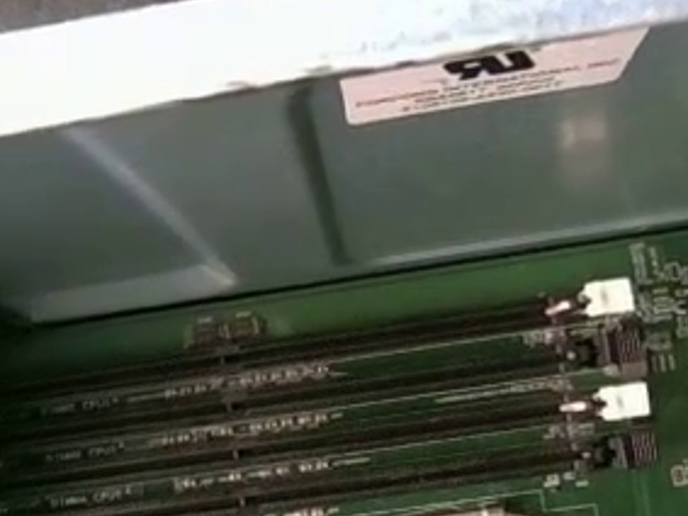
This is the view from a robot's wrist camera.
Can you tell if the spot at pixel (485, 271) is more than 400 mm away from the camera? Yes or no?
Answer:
No
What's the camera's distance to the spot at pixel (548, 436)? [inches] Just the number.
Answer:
7.9
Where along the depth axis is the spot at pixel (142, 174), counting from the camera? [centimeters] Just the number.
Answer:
11.7
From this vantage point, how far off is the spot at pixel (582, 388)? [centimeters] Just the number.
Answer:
19.9
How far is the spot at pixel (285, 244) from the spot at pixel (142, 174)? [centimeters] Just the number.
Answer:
5.4
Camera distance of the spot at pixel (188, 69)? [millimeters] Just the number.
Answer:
66
